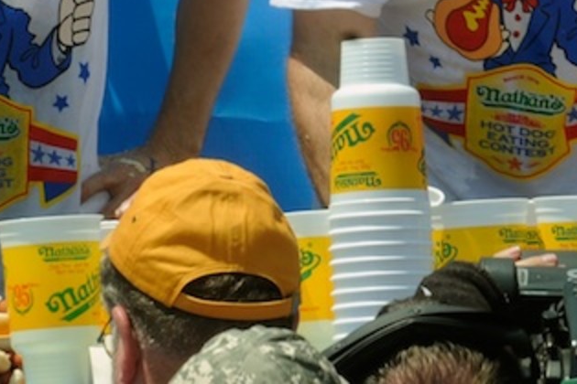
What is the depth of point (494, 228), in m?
8.02
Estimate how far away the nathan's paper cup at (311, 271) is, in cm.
782.8
